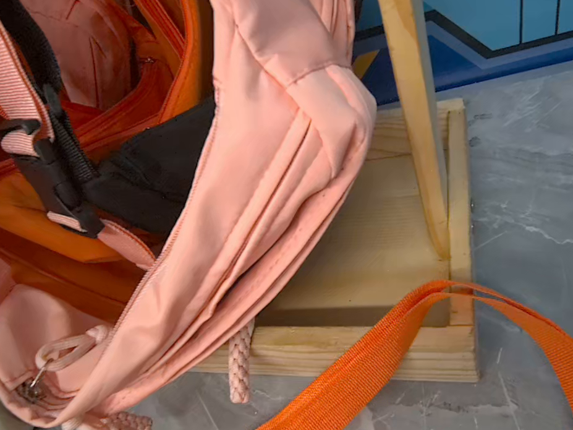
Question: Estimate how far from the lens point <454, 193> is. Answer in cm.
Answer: Looks like 31.7 cm.

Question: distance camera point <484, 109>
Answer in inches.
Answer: About 17.1 in from the camera.

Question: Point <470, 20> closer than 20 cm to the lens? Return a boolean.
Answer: false

